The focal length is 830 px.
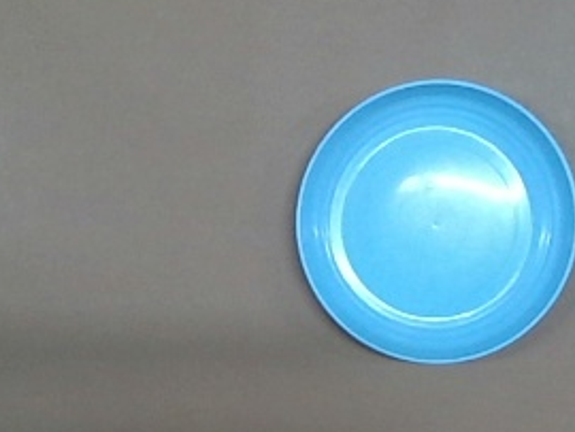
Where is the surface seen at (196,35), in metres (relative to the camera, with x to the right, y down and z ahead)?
(-0.063, -0.127, 0.620)

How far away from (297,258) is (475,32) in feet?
0.669

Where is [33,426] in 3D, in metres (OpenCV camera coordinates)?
(-0.196, 0.163, 0.635)

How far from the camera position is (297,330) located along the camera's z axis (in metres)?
0.608

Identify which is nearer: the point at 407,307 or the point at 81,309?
the point at 407,307

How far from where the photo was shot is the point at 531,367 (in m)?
0.584

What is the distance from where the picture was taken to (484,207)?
585 millimetres

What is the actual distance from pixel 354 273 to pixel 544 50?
0.206 meters

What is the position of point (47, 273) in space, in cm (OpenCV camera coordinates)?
(-17.9, 4.5, 63.4)

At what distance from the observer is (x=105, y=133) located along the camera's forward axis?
629 millimetres

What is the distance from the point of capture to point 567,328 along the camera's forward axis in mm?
580

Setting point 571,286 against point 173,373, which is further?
point 173,373

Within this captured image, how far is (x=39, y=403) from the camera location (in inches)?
24.99

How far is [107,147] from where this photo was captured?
628 mm

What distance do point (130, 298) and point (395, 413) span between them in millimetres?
215

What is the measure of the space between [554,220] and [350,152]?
0.497 ft

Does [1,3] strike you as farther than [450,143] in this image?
Yes

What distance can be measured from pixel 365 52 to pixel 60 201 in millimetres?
249

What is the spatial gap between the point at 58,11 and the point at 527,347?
1.373 feet

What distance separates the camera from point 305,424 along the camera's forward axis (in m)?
0.607

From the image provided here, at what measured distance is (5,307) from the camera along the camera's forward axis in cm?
63.8
